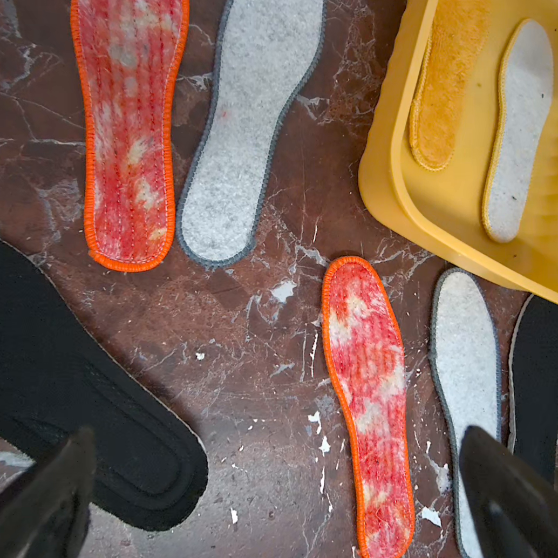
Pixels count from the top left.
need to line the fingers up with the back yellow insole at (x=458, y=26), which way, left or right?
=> right
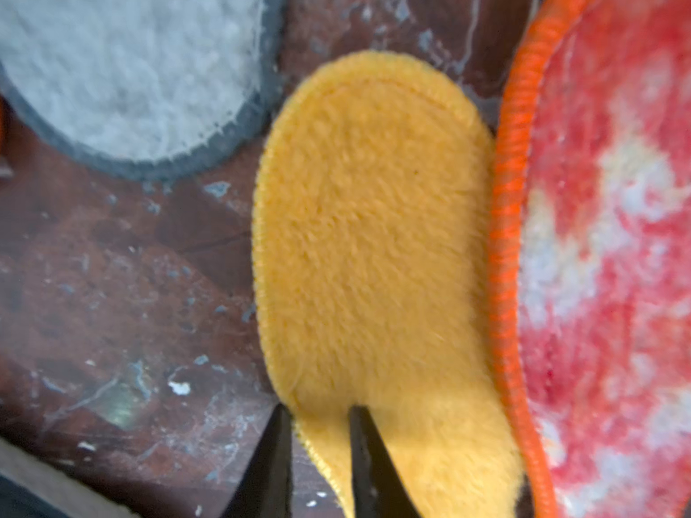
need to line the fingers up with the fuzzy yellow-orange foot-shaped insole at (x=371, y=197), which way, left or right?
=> right
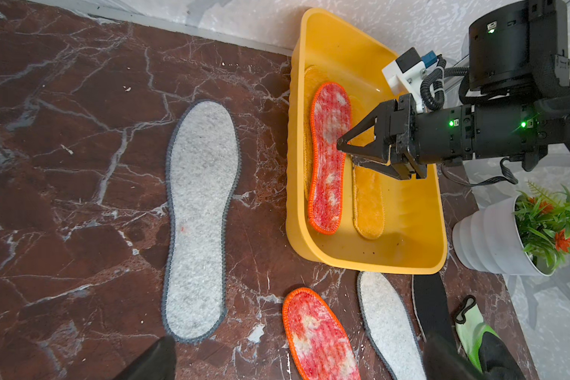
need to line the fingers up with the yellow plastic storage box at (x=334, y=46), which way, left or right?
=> right
